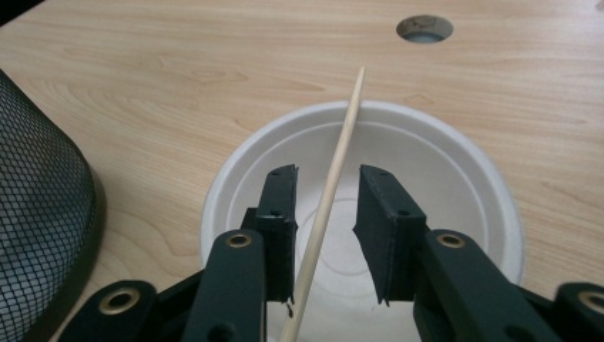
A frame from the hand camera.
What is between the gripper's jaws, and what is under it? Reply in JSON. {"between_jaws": "thin wooden stick", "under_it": "white bowl"}
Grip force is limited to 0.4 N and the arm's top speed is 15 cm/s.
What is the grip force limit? The grip force limit is 0.4 N.
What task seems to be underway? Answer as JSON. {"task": "using the gripper to pick up or place a thin wooden stick at a white bowl"}
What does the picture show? A black two-jaw gripper is over a white bowl with a thin pointed wooden stick across it, on a wood-grain table beside a black mesh container.
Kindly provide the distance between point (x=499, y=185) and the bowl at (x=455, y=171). around 2.1 cm
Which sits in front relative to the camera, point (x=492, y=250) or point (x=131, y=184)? point (x=492, y=250)
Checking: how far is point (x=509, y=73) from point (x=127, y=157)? around 30.5 cm
